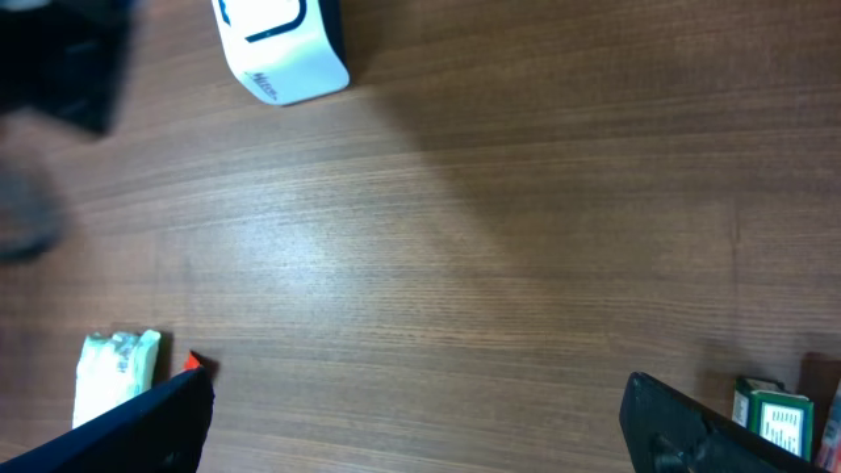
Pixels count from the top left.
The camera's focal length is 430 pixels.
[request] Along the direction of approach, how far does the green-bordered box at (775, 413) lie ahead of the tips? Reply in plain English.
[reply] Along the gripper's pointing direction, the green-bordered box at (775, 413) lies ahead of the fingertips by 3.8 inches.
